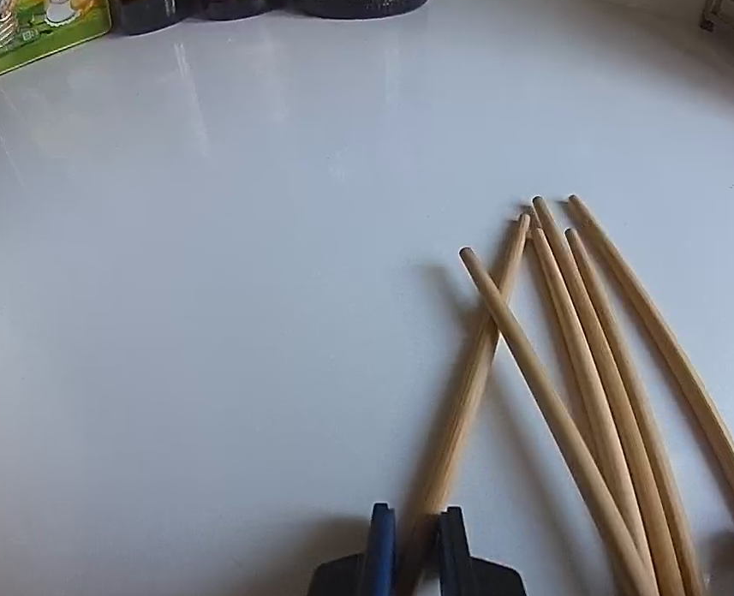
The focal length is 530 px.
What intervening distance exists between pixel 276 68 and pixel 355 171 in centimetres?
11.7

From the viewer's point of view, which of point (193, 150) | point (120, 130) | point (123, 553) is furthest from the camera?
point (120, 130)

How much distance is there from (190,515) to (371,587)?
0.214 feet

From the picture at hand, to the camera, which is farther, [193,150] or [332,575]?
[193,150]

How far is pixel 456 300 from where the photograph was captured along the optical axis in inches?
6.65

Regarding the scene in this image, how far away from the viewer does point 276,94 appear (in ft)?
0.856

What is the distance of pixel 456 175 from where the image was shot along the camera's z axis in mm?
211

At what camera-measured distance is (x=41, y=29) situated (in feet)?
1.121

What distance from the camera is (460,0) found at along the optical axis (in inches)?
14.32

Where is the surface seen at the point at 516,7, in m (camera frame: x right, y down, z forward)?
(0.110, -0.238, 0.361)

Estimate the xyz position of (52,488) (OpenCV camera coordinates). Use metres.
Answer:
(-0.097, 0.052, 0.130)

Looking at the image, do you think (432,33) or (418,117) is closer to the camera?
(418,117)

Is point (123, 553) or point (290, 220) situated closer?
point (123, 553)

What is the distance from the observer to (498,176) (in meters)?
0.211

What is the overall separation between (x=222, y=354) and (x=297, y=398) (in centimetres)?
3.0

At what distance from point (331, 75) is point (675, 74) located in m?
0.238

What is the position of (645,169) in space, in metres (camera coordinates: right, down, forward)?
(0.129, -0.066, 0.220)

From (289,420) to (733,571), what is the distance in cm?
13.7

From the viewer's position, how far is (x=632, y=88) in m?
0.278

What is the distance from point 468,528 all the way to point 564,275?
94 mm

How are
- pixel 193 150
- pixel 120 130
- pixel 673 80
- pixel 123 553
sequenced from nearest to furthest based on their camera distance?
pixel 123 553 → pixel 193 150 → pixel 120 130 → pixel 673 80

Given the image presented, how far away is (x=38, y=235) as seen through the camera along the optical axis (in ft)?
0.663

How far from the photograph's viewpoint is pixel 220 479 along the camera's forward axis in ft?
0.433
